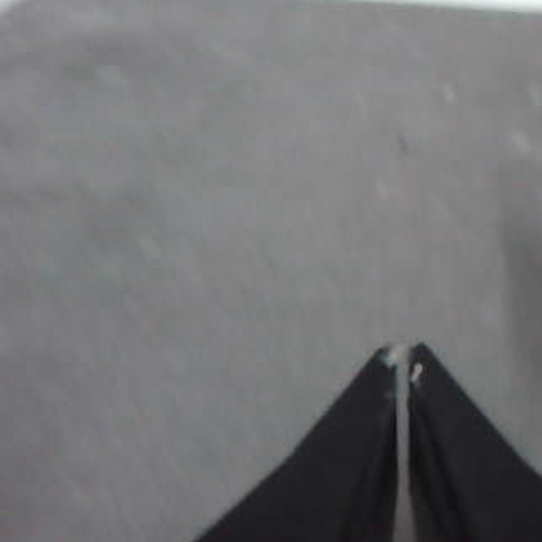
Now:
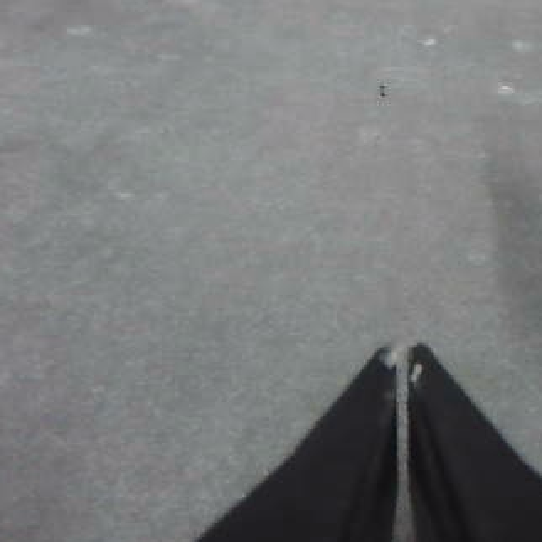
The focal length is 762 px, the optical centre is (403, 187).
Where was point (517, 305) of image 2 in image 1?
[527, 367]
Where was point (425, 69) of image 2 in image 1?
[442, 121]
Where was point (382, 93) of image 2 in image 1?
[402, 146]
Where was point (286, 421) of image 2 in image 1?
hidden
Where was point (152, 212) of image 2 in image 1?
[177, 264]
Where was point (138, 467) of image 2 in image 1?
[159, 522]
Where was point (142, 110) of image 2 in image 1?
[169, 159]
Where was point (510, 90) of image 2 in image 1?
[526, 144]
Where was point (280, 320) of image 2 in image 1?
[297, 377]
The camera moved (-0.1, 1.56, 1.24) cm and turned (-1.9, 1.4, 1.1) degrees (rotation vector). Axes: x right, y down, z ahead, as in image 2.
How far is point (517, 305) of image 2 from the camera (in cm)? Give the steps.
In image 1: (527, 367)
Lens distortion: small
Corrected for the turn = (527, 367) rotated by (1.9, -1.4, -1.1) degrees = (510, 338)
Parallax in y = 338 − 305 = 33 px
Pixels from centre = 338 − 187 = 151 px
Depth = (focal length × move down − pixels from centre × move ahead) / parallax = (762 × 1.56 − 151 × 1.24) / 33 = (1188.72 − 187.24) / 33 = 1001.48 / 33 = 30.3 cm
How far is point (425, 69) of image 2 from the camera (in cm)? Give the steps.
In image 1: (442, 121)
Lens distortion: small
Corrected for the turn = (442, 121) rotated by (1.9, -1.4, -1.1) degrees = (422, 95)
Parallax in y = 95 − 69 = 26 px
Pixels from centre = 95 − 187 = -92 px
Depth = (focal length × move down − pixels from centre × move ahead) / parallax = (762 × 1.56 − (-92) × 1.24) / 26 = (1188.72 − (-114.08)) / 26 = 1302.8 / 26 = 50.1 cm
